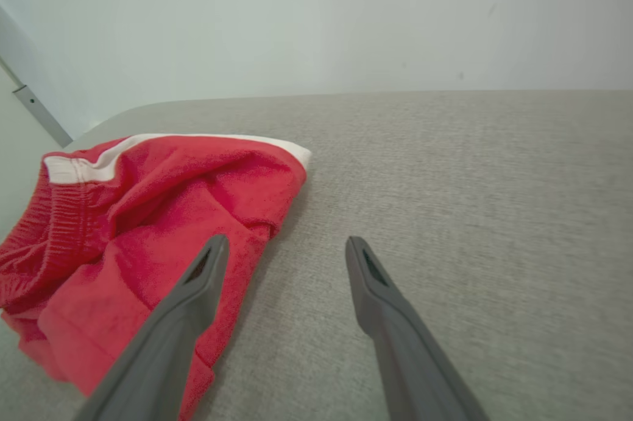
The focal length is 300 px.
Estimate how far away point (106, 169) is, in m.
0.170
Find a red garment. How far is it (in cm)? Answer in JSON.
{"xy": [137, 197], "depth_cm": 15.6}
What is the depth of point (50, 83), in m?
0.953
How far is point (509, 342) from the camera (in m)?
0.107
